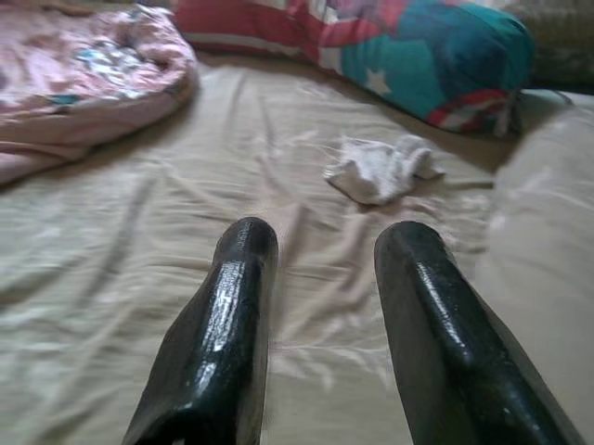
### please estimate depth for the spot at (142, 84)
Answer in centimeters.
58.7 centimeters

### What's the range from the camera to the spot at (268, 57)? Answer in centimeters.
80.5 centimeters

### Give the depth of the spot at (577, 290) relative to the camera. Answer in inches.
10.5 inches

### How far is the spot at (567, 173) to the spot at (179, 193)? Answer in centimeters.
44.3 centimeters

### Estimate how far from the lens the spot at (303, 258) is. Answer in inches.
15.8 inches

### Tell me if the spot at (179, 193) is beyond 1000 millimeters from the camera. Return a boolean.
False

